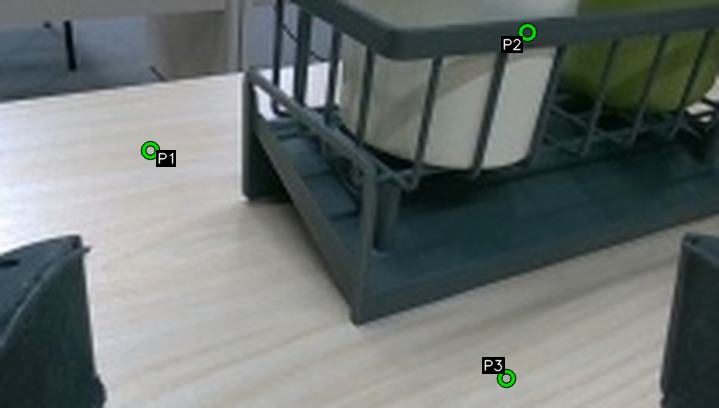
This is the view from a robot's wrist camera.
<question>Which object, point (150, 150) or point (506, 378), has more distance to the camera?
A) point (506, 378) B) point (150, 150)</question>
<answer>B</answer>
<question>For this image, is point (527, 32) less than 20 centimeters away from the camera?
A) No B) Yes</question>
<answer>A</answer>
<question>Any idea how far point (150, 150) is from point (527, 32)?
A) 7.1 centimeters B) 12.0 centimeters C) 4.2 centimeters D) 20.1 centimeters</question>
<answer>D</answer>
